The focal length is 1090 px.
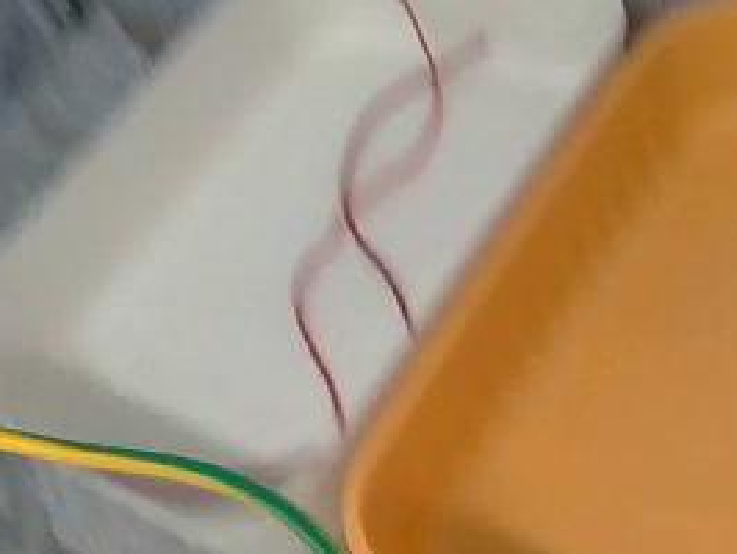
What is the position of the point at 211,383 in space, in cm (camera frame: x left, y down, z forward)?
(8.5, 5.9, 59.7)

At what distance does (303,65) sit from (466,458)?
0.330 m

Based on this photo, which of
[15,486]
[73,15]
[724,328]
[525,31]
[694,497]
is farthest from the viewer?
[73,15]

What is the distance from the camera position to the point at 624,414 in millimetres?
499

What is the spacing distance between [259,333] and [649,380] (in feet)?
0.719

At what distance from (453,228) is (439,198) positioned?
2.6 cm

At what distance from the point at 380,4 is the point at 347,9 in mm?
25

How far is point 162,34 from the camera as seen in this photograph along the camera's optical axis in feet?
2.716

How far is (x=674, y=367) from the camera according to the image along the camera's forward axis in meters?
0.506

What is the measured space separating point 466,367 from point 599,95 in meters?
0.156

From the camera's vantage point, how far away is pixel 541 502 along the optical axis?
486mm

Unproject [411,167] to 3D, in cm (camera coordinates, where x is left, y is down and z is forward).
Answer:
(-2.6, -6.3, 64.5)

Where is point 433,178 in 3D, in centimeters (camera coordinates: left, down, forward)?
(-3.8, -5.6, 63.4)

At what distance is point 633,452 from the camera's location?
0.486 m

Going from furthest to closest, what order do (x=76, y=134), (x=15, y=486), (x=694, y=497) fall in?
(x=76, y=134) > (x=15, y=486) > (x=694, y=497)

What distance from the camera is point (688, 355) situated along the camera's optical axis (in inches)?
19.93

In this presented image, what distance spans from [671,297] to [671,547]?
0.132 m

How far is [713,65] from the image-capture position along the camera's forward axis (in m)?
0.562

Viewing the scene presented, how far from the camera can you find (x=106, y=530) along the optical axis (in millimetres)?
563

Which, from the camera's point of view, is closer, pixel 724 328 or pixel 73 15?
pixel 724 328

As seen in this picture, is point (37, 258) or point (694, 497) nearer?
point (694, 497)

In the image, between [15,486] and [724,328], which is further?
[15,486]

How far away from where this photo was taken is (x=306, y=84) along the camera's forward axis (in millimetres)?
722
